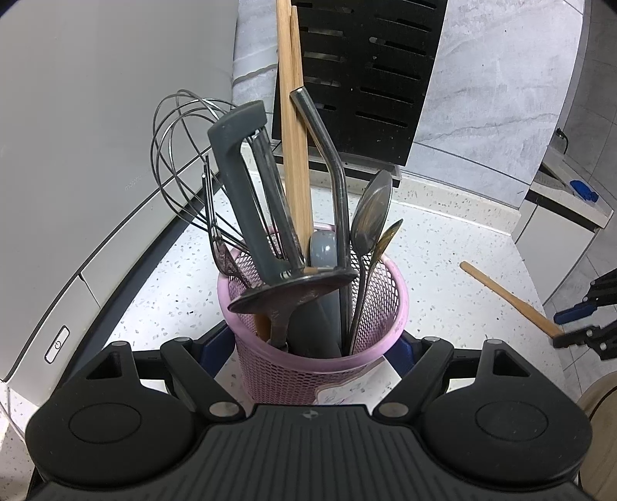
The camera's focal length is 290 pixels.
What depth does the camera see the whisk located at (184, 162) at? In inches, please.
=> I'd say 10.1 in.
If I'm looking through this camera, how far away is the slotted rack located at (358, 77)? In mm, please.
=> That's 258 mm.
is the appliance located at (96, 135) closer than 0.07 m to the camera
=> no
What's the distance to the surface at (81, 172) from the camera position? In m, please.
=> It's roughly 0.131 m from the lens.
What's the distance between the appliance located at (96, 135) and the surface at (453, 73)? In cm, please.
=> ~36.8 cm
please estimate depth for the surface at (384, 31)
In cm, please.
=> Looks like 21.7 cm.
